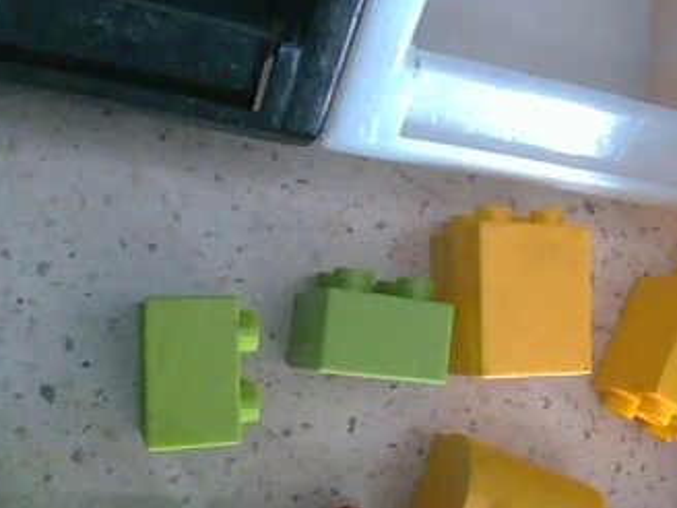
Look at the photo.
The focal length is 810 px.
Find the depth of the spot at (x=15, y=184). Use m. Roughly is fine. The spot at (x=15, y=184) has a depth from the camera of 0.20 m.
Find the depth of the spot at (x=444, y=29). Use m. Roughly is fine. The spot at (x=444, y=29) has a depth from the camera of 0.23 m.
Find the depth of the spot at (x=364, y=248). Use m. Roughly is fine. The spot at (x=364, y=248) has a depth from the camera of 0.22 m.
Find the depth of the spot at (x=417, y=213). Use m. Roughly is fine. The spot at (x=417, y=213) has a depth from the camera of 0.22 m.
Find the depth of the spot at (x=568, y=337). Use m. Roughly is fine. The spot at (x=568, y=337) has a depth from the camera of 0.20 m.
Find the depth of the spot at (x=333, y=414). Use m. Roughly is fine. The spot at (x=333, y=414) has a depth from the camera of 0.21 m.
